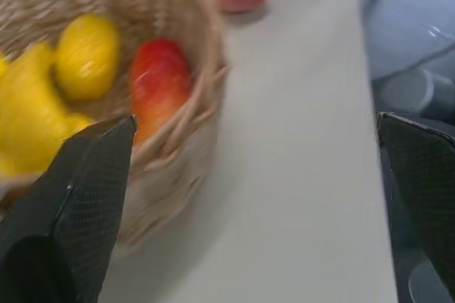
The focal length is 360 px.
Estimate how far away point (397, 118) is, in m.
0.095
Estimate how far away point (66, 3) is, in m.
0.283
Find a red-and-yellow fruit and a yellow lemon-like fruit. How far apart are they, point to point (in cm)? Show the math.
Red-and-yellow fruit: at (159, 71), depth ≈ 25.4 cm
Yellow lemon-like fruit: at (89, 44), depth ≈ 25.9 cm
Offset across the image ≈ 5.6 cm
Depth offset = 25.9 - 25.4 = 0.5 cm
Distance = √(offset across the image² + depth offset²) = √(5.6² + 0.5²) = 5.6 cm
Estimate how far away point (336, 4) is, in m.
0.378
